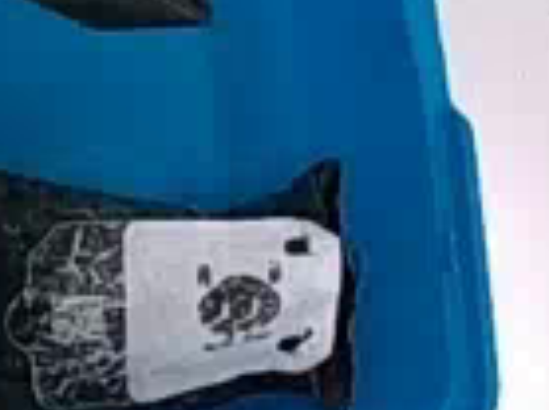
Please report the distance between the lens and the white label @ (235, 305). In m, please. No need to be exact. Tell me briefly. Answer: In camera coordinates, the white label @ (235, 305) has a depth of 0.27 meters.
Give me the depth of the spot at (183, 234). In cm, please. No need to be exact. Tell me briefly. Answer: The spot at (183, 234) lies at roughly 27 centimeters from the camera.
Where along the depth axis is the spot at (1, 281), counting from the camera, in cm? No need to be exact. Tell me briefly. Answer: The camera sees the spot at (1, 281) at a depth of 26 centimeters.
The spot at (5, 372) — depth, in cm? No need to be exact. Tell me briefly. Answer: The distance between the lens and the spot at (5, 372) is 27 centimeters.
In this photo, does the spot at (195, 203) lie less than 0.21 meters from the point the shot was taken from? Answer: No
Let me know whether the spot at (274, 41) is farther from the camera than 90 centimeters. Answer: No
